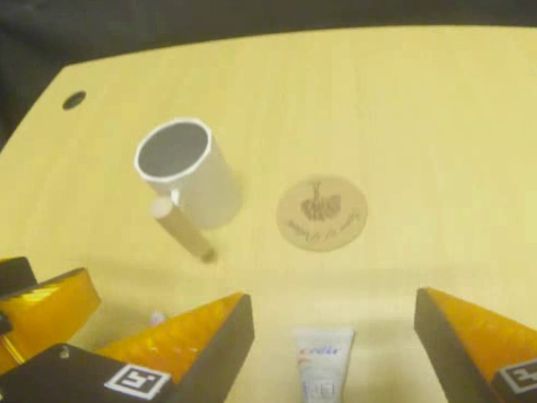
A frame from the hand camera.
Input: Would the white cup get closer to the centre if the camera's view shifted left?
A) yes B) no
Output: A) yes
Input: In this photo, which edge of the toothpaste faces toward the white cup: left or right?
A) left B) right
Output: A) left
